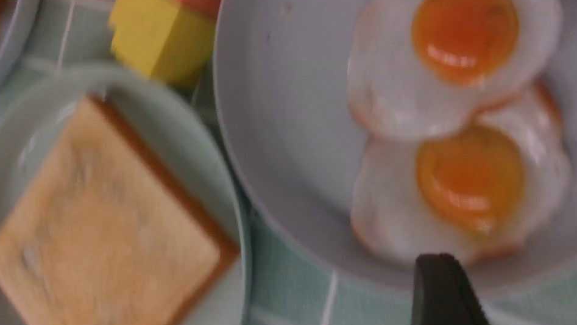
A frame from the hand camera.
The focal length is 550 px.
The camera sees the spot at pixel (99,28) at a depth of 12.9 inches.
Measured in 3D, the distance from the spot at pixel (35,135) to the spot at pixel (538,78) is 11.0 inches.
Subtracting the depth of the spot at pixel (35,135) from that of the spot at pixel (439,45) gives -4.9 inches.
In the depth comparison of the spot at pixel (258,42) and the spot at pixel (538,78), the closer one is the spot at pixel (538,78).
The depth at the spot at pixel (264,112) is 10.4 inches.
